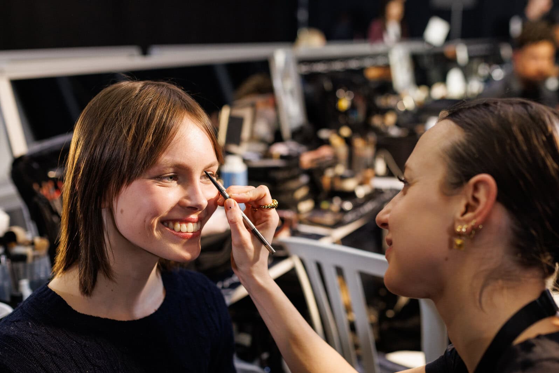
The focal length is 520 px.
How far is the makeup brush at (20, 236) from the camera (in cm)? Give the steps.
Edges: (13, 225), (26, 244)
True size across the line of sight ≈ 6.4 cm
Size in pixels = sqrt((26 - 13)^2 + (244 - 225)^2) = 23 px
Distance from the camera = focal length * true size / size in pixels = 520 * 6.4 / 23 = 144.7 cm
